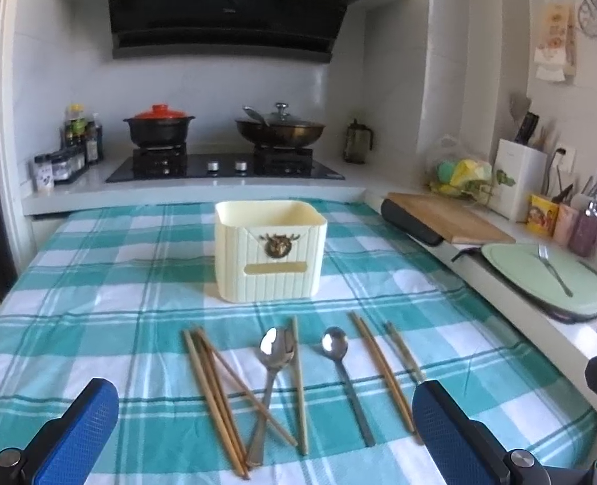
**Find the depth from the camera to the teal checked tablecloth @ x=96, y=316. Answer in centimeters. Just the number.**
45

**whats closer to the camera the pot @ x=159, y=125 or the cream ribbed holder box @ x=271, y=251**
cream ribbed holder box

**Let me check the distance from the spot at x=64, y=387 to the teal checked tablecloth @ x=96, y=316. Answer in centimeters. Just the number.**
15

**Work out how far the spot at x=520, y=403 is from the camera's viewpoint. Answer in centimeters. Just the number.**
36

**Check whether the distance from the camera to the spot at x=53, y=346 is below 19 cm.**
No.

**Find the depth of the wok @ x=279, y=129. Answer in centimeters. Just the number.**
110

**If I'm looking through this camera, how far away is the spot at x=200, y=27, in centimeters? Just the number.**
111

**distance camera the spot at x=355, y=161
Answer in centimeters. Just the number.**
151

